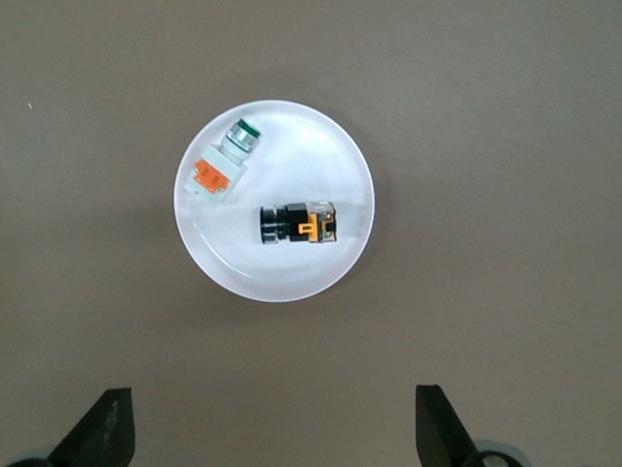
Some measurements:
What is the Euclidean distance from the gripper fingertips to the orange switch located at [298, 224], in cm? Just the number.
26.1

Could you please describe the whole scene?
A round white plate sits on a plain brownish-grey surface, seen from above. On it are two small parts that look like push-button switches, one white and orange with a green end, and the other black with an orange-yellow piece and a clear section. Two dark gripper fingers show at the bottom edge of the photo.

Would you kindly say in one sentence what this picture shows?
The picture shows two small switch-like parts on a round white plate, with a gripper's dark fingers visible at the bottom.

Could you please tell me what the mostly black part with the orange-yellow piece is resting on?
On the white plate

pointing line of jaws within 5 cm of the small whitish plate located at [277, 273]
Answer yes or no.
yes

